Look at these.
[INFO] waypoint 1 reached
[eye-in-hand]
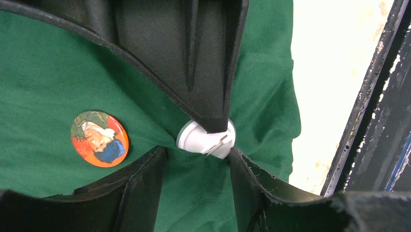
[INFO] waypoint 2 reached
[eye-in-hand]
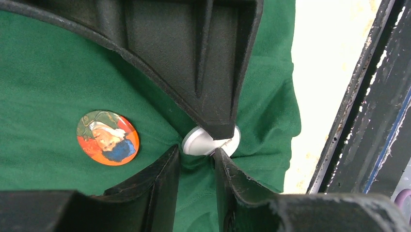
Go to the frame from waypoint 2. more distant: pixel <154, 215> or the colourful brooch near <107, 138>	The colourful brooch near <107, 138>.
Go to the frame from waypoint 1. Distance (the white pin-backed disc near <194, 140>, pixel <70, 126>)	0.10 meters.
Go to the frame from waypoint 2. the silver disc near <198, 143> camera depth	0.15 meters.
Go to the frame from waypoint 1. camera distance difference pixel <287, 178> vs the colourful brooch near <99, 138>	0.05 meters.
